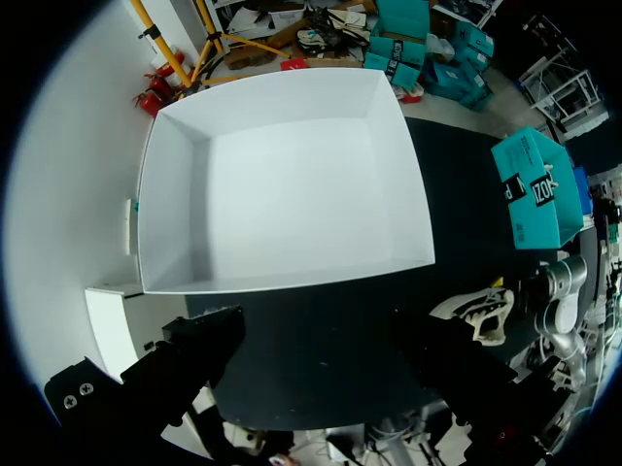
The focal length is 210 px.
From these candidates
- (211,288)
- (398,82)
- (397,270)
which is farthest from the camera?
(398,82)

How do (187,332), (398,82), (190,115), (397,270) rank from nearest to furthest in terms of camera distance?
(187,332) < (397,270) < (190,115) < (398,82)

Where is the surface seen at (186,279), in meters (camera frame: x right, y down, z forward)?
(-0.239, 0.074, 0.316)

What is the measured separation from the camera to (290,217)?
347mm

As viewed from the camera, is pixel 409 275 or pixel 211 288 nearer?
pixel 211 288

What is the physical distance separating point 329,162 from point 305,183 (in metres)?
0.059

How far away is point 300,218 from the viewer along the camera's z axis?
0.347m

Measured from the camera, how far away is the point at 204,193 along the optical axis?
0.348 meters

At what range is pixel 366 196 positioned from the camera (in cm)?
35.2

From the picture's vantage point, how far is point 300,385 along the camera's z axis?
1.076 ft

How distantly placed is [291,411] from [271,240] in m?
0.369

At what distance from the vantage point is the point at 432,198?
35.7 centimetres

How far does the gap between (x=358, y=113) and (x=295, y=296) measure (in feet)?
1.201

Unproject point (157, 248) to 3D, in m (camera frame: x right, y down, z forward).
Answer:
(-0.250, 0.015, 0.252)

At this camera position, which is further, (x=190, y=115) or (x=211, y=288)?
(x=190, y=115)

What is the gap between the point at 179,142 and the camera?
11.87 inches

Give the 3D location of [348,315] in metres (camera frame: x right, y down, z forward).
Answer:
(0.055, 0.134, 0.339)

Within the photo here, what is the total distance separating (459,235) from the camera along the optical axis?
1.158 feet

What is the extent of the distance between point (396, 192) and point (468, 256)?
237mm

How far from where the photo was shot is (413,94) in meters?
0.971

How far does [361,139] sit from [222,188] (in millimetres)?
282

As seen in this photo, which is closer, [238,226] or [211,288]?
[211,288]

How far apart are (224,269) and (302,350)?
0.205 m
